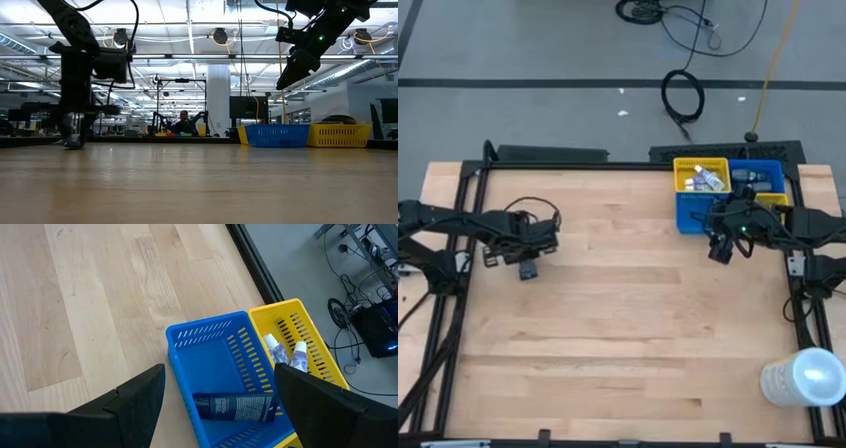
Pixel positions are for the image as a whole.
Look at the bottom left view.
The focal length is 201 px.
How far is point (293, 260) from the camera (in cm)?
194.3
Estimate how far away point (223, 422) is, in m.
0.25
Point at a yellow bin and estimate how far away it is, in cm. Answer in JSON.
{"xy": [311, 336], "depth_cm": 30.0}
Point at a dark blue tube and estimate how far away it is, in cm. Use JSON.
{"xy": [236, 406], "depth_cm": 22.2}
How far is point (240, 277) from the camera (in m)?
0.36
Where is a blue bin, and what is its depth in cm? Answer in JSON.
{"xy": [214, 367], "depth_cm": 27.2}
